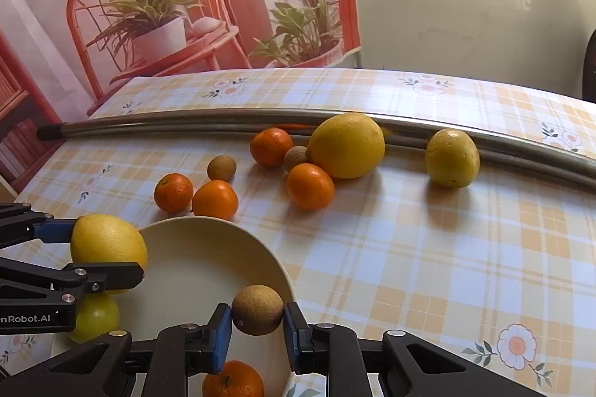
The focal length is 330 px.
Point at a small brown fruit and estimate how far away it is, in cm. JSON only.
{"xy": [258, 310], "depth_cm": 13.3}
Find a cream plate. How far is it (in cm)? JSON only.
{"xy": [272, 261], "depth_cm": 21.3}
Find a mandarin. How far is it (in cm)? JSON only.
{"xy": [234, 382], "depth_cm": 16.7}
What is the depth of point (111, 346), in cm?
8.2
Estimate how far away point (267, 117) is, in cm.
32.3
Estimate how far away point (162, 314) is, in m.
0.240
